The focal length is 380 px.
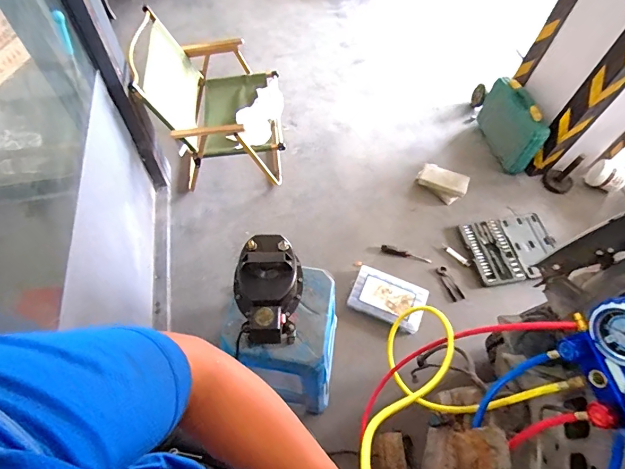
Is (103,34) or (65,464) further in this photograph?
(103,34)

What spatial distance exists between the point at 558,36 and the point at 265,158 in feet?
4.477

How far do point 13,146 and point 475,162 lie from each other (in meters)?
2.250

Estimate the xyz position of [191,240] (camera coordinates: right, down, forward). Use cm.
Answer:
(-53.2, 2.4, 165.3)

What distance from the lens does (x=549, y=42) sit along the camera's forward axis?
5.681ft

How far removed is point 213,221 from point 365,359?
0.875 meters

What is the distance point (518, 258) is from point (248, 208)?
1195mm

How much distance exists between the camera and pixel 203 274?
1541 mm

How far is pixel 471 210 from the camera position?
1.826 meters

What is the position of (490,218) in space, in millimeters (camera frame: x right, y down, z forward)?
(802, -73, 1773)

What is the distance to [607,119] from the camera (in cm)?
169.7

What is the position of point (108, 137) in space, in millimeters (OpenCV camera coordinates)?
(-689, -326, 1256)

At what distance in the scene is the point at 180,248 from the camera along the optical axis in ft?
5.318

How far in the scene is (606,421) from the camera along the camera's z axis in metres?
0.494

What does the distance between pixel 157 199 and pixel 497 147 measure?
169.4 centimetres

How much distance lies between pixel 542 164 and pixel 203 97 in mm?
1665

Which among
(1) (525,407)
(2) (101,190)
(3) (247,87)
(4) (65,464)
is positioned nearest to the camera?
(4) (65,464)

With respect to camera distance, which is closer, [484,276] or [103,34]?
[103,34]

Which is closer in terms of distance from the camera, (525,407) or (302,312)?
(525,407)

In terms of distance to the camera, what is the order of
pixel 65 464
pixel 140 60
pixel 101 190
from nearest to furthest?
pixel 65 464 < pixel 101 190 < pixel 140 60

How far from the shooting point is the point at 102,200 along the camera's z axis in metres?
1.124

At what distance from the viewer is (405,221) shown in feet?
5.712

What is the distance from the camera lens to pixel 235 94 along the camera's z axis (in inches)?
72.32
